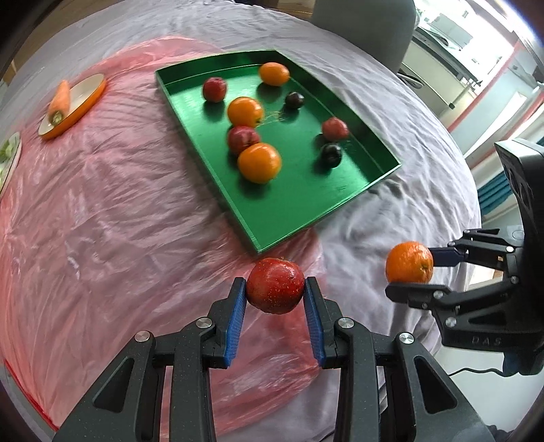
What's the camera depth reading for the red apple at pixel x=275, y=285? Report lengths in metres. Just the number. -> 0.105
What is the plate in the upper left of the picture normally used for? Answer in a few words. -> Serving or holding food
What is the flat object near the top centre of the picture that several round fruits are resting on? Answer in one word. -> Tray
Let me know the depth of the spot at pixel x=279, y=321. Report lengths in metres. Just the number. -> 0.161
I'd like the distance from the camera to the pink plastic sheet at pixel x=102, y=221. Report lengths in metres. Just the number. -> 0.157
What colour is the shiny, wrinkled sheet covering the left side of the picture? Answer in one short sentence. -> The shiny sheet is pink.
